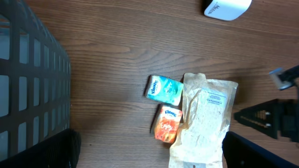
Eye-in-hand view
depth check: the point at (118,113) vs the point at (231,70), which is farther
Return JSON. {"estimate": "point at (231,70)"}
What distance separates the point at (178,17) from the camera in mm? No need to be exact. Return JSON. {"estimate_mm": 365}
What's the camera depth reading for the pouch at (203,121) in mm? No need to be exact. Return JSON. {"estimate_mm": 337}
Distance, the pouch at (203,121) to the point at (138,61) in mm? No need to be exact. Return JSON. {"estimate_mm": 201}
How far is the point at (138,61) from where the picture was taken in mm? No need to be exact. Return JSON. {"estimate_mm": 345}
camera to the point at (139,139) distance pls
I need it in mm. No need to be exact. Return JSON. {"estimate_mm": 347}
